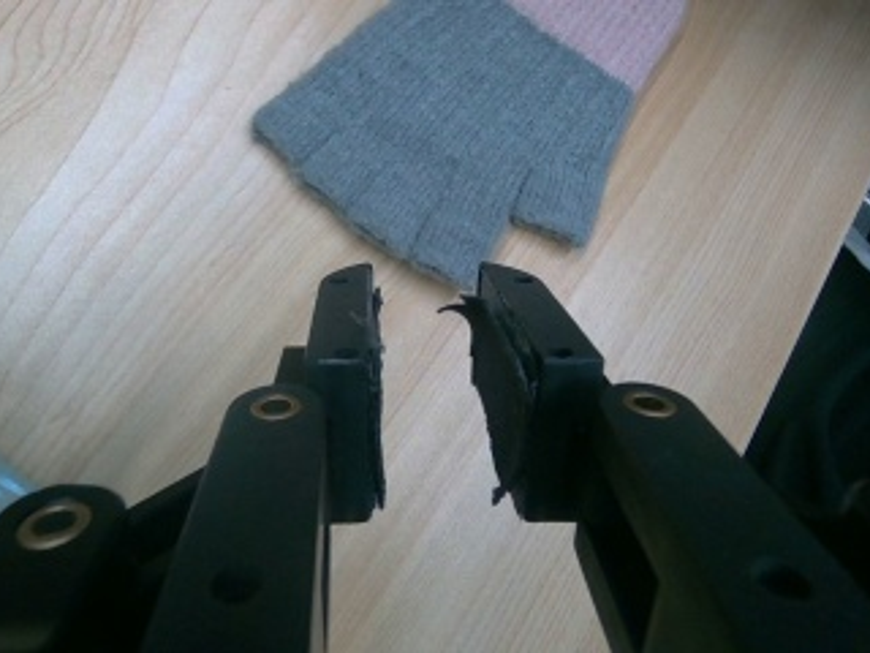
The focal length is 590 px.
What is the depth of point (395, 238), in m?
0.196
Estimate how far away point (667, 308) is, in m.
0.216
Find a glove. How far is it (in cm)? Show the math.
Pixel: (447, 129)
Endpoints: (265, 144), (615, 144)
Span in pixels = 615 − 265 = 350 px
Physical span ≈ 13.2 cm
Distance = focal length × physical span / span in pixels = 590 × 13.2 / 350 = 22.3 cm
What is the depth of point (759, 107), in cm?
24.7
